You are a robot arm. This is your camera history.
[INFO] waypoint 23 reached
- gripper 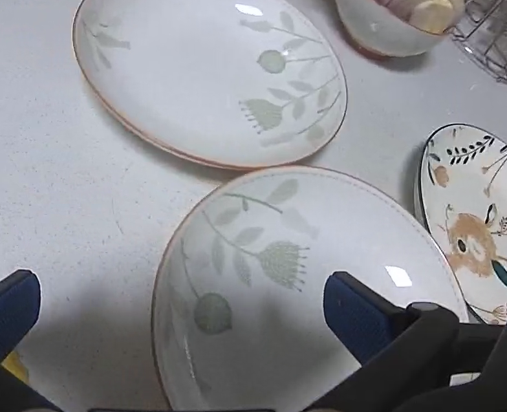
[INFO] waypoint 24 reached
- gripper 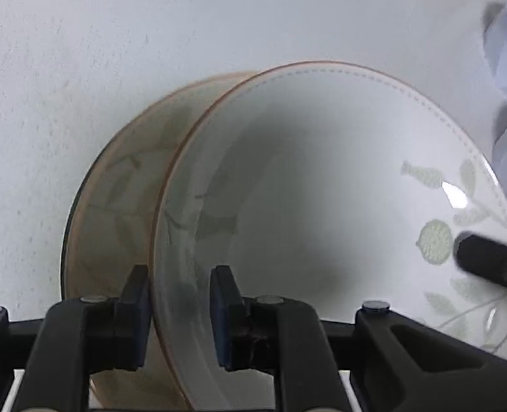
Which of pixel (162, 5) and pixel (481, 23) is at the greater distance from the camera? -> pixel (481, 23)
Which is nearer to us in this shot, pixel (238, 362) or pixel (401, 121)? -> pixel (238, 362)
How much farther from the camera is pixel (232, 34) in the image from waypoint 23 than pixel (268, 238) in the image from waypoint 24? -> 0.146 m
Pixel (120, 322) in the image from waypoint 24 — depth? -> 0.102 m
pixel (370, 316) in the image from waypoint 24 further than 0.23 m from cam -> no
